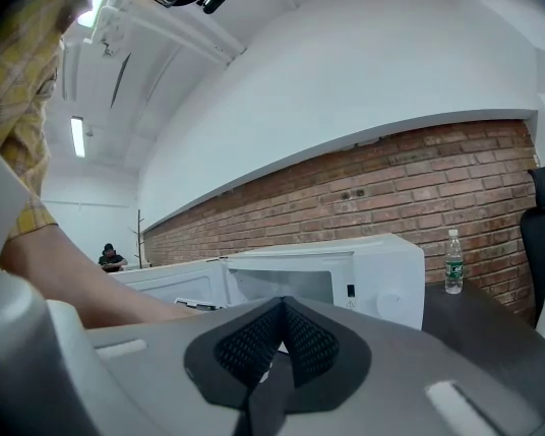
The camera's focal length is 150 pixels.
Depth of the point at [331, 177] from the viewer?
71.2 cm.
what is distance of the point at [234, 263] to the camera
38.5 cm.
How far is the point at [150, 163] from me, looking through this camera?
248.4 cm.
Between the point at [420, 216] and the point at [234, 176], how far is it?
100.3 cm.
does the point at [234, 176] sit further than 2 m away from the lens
No.
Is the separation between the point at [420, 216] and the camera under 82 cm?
Yes.
